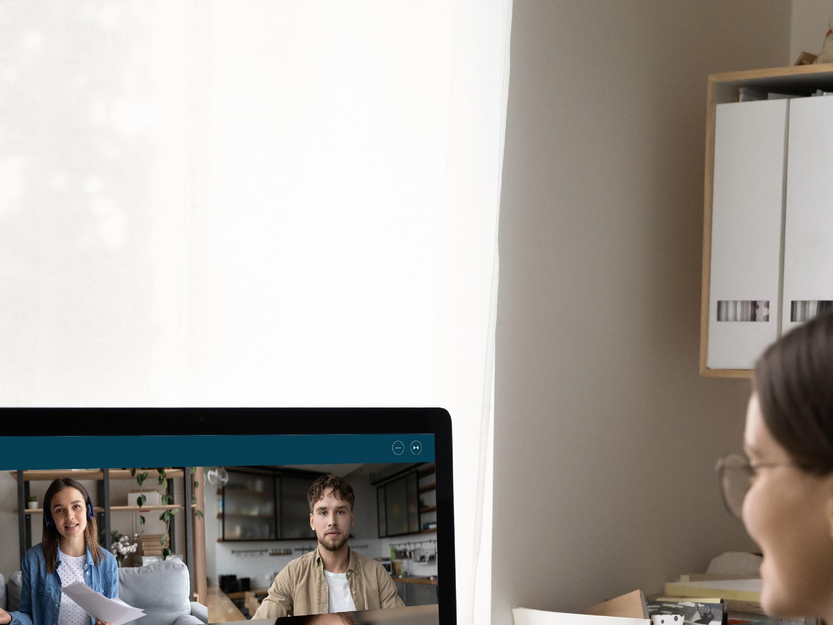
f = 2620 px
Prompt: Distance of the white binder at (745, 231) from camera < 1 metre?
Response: no

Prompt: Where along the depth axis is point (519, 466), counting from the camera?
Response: The depth is 2.98 metres.

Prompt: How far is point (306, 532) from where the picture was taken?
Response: 2.39 metres from the camera.

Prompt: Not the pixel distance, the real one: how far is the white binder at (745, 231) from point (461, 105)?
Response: The distance is about 0.37 metres.

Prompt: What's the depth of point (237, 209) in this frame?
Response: Looks like 2.64 metres.

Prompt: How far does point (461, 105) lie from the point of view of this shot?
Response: About 2.85 metres.

